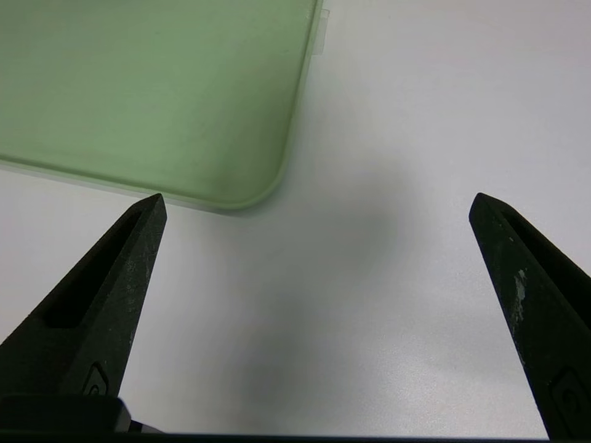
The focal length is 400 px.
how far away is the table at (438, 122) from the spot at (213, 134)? ~13.8 cm.
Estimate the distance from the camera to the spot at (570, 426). ~7.2 cm.
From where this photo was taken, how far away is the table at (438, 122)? ~23.8 cm.
